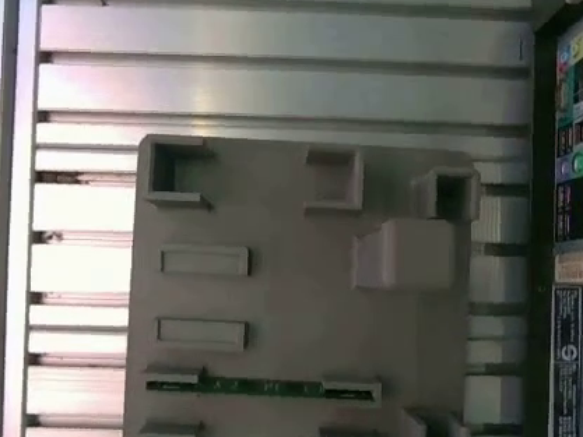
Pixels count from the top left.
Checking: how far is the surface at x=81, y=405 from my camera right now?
About 34.9 centimetres.
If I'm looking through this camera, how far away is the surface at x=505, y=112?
About 37.0 centimetres.
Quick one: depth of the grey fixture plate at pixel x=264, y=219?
About 35.3 centimetres.
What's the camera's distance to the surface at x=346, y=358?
About 34.7 centimetres.
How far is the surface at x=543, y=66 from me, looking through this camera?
About 35.6 centimetres.
